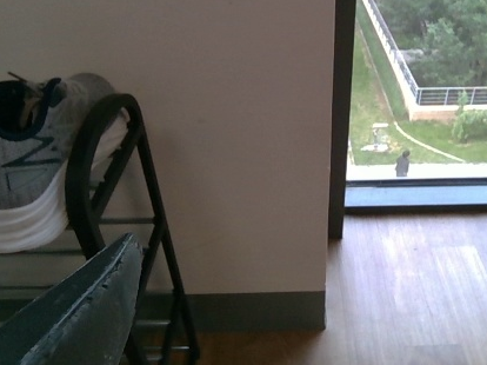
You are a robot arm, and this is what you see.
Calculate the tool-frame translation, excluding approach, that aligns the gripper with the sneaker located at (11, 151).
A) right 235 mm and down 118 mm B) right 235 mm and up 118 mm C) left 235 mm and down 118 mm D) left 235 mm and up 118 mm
C)
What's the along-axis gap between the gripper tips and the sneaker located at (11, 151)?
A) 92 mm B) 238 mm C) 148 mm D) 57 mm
B)
